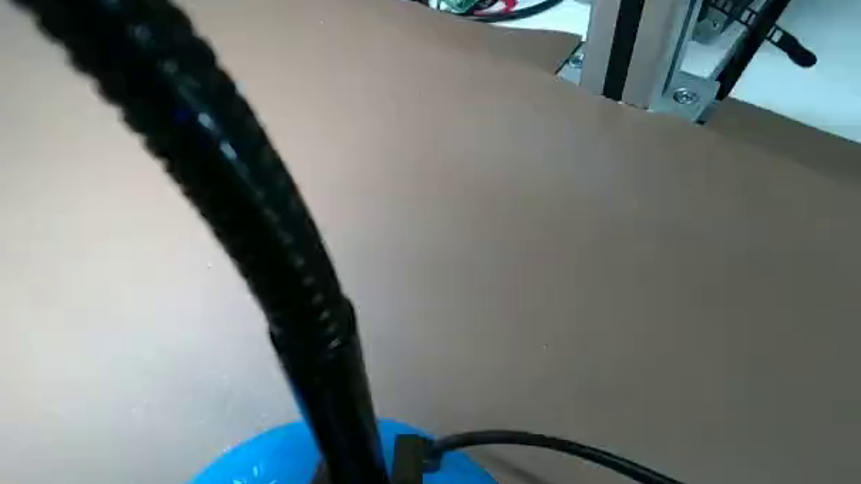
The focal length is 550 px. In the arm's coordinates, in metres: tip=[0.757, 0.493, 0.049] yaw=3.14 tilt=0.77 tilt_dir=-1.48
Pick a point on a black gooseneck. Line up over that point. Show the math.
Black gooseneck: at (285, 237)
Where the gripper would land: (377, 458)
Offset right in the image: about 0.008 m, ignoring height (the point only appears left of the landing spot because of the viewpoint)
Offset up in the image: about -0.014 m, ignoring height (the point only appears above the landing spot because of the viewpoint)
Image right, in the arm's axes = (cos(yaw), sin(yaw)) = (cos(3.14), sin(3.14)) = (-1.000, 0.002)
Image up, in the arm's axes = (-sin(yaw), cos(yaw)) = (-0.002, -1.000)
Move = offset right * image right + offset up * image up = 0.008 * (-1.000, 0.002) + (-0.014) * (-0.002, -1.000) = (-0.008, 0.014) m
Target = tip + move = (0.757, 0.493) + (-0.008, 0.014) = (0.749, 0.507) m
Distance to move = sqrt((-0.008)^2 + 0.014^2) = 0.016 m
Lined up already (within 0.02 m)? 0.016 < 0.02, so yes
